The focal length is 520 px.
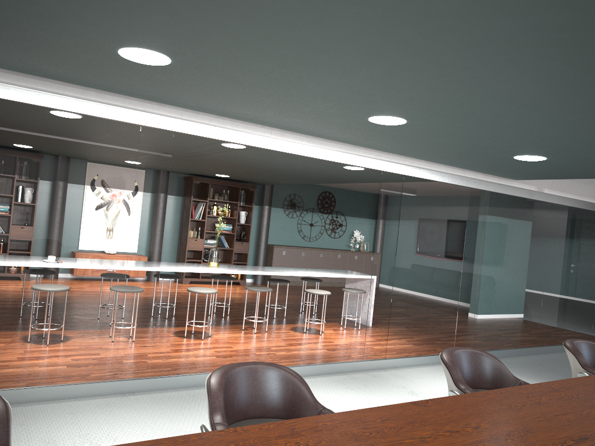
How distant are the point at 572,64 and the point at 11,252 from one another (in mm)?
3181

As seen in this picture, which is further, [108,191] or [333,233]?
[333,233]

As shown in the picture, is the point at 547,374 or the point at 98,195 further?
the point at 547,374

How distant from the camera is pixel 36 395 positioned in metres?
3.29

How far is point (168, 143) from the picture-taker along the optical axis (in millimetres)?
3704

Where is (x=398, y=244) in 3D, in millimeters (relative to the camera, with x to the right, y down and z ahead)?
(974, 205, 4979)

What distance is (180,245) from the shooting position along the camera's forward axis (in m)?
9.72

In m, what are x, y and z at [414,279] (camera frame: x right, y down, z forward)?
(1.16, 0.56, 5.12)

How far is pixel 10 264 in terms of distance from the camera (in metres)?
3.19

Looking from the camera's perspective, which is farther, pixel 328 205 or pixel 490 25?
pixel 328 205

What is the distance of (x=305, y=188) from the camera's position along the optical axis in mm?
11379

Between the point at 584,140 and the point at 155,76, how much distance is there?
2716 millimetres

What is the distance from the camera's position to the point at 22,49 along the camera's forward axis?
8.42 ft

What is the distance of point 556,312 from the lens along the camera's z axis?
6.55 metres

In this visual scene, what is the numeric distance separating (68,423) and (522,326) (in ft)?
16.7

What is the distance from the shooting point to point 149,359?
371 cm

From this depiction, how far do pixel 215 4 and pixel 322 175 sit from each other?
18.6 ft

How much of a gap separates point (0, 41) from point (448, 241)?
4308mm

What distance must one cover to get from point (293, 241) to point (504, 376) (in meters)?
8.82

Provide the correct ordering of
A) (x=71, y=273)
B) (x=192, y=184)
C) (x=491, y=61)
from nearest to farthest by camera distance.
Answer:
(x=491, y=61), (x=71, y=273), (x=192, y=184)

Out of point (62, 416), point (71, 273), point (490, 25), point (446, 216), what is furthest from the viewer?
point (446, 216)

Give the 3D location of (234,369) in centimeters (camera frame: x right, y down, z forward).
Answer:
(-23, 53, 187)

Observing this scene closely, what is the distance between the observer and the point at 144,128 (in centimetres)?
361
